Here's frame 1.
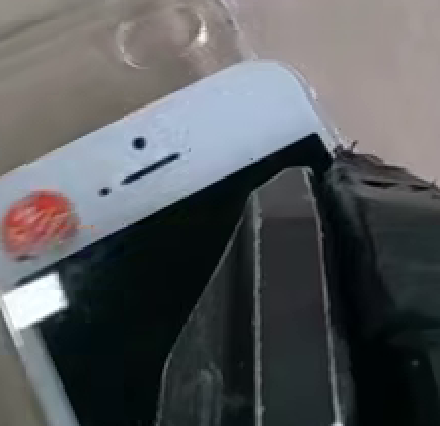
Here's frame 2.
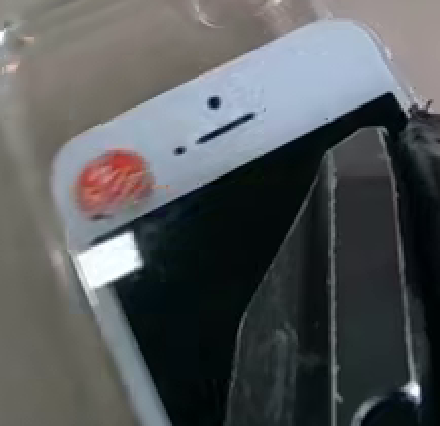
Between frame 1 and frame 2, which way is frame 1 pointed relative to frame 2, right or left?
Right.
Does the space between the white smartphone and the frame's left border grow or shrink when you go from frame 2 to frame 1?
Shrink.
